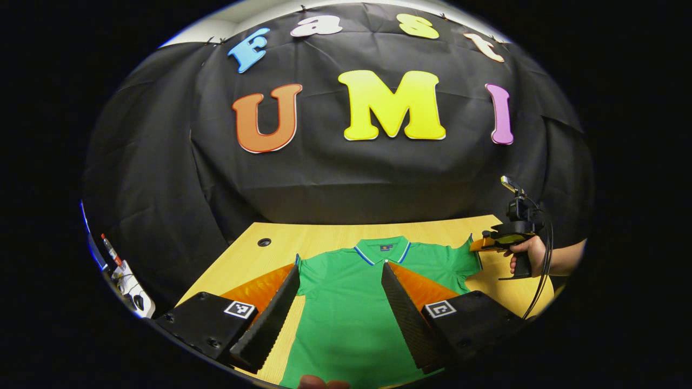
Prompt: Does the green polo shirt at [357, 302] or the wooden table at [324, 246] sit farther from the camera? Format: JSON
Response: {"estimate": "wooden table"}

Prompt: Does point [365, 126] or point [356, 316] sit farther from the camera? Format: JSON
Response: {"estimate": "point [365, 126]"}

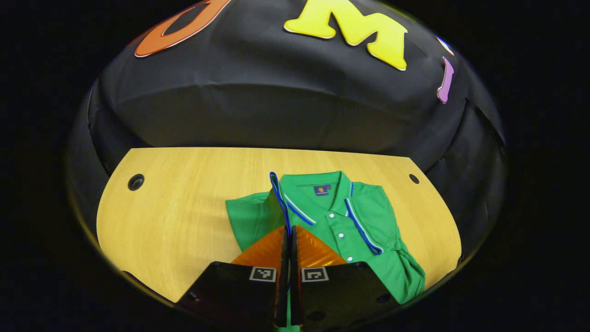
Prompt: Does point [353, 161] or the table at [175, 216] sit farther from the camera? Format: JSON
Response: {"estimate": "point [353, 161]"}

Prompt: Does point [335, 121] or point [378, 160] sit farther from the camera? Format: JSON
Response: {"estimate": "point [378, 160]"}

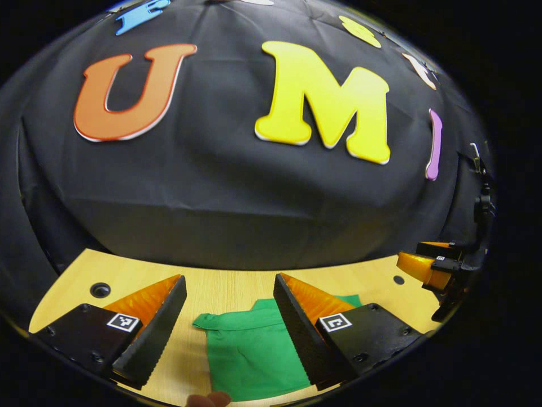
Prompt: Does the wooden table at [224, 288] or point [363, 201] sit farther from the camera? Format: JSON
Response: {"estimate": "point [363, 201]"}

Prompt: Does point [166, 256] or point [135, 104] sit farther from the camera? Format: JSON
Response: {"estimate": "point [166, 256]"}

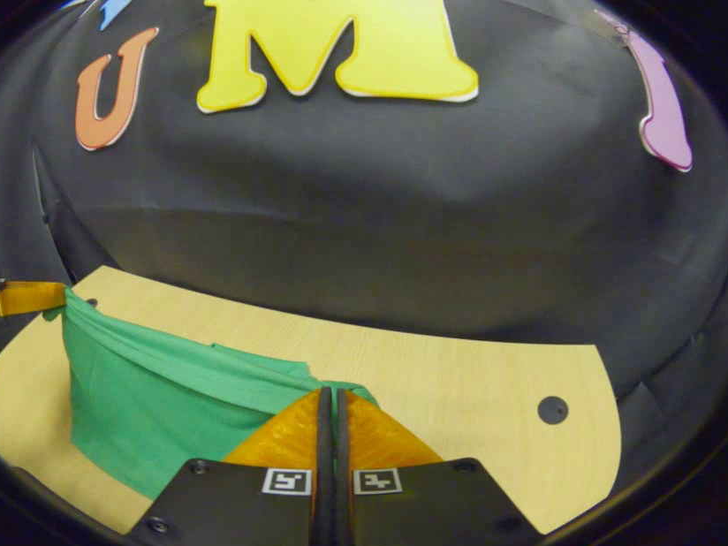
Prompt: Does point [417, 193] or point [546, 342] sit farther from the camera? Format: JSON
Response: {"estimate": "point [546, 342]"}

Prompt: Does point [254, 313] or point [417, 394] sit farther from the camera? Format: JSON
Response: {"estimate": "point [254, 313]"}

